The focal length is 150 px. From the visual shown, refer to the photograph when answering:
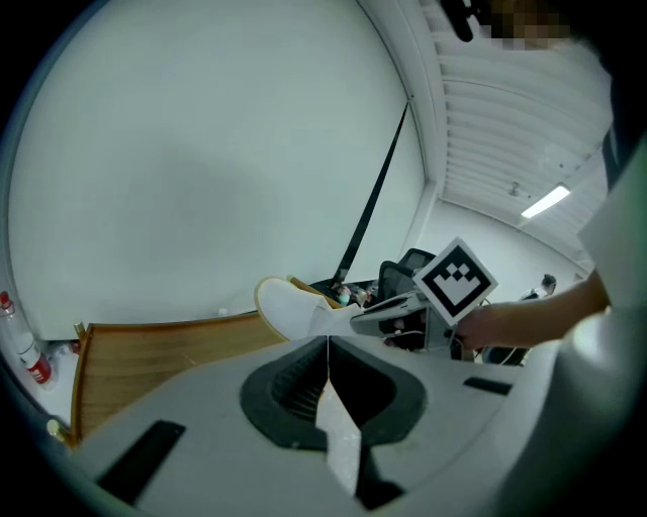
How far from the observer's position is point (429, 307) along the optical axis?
156 millimetres

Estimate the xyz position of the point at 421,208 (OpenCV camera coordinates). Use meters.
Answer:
(1.768, -0.893, 2.389)

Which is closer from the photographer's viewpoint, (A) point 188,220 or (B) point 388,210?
(A) point 188,220

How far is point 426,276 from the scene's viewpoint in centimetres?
13.7

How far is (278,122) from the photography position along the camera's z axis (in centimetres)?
44.7

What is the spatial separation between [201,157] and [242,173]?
5.69 inches

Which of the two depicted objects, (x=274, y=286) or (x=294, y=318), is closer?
(x=294, y=318)

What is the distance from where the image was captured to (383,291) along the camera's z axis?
1018mm

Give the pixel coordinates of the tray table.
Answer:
(152, 353)

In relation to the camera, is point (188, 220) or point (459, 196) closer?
point (188, 220)

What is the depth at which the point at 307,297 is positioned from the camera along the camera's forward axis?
0.875 ft

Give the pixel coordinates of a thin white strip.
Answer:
[335,429]

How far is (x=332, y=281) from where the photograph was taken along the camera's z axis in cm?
95.6

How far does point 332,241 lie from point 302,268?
28.1cm

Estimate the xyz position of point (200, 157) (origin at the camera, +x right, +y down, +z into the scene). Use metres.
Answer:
(-0.363, -0.302, 0.330)

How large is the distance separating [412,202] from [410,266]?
5.743 feet

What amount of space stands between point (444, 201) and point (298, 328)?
4.109 meters

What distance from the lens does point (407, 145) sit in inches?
51.51

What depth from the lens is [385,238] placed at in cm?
169.0
